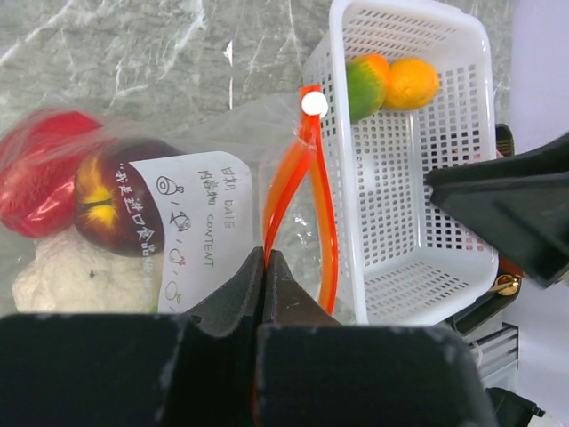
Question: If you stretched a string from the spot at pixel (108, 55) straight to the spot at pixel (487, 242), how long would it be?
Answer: 331 mm

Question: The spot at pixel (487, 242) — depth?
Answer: 209 mm

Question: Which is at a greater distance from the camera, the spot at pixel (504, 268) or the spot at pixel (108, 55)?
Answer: The spot at pixel (504, 268)

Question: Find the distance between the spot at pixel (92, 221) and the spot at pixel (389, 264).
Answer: 392 mm

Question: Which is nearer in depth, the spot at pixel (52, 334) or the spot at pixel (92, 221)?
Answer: The spot at pixel (52, 334)

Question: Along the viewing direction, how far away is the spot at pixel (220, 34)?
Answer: 356 mm

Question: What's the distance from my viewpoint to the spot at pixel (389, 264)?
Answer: 493 mm

